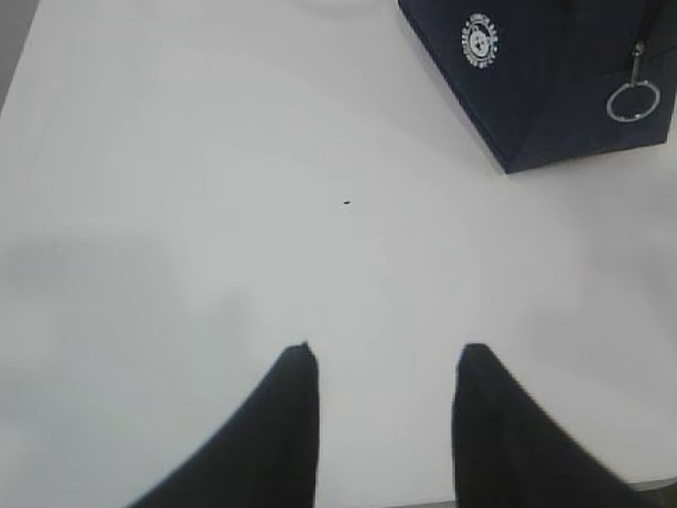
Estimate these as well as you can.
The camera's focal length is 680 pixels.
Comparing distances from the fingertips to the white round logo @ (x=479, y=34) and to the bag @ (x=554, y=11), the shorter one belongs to the bag.
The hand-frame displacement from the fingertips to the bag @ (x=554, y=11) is 95 mm right, 43 mm up and 291 mm forward.
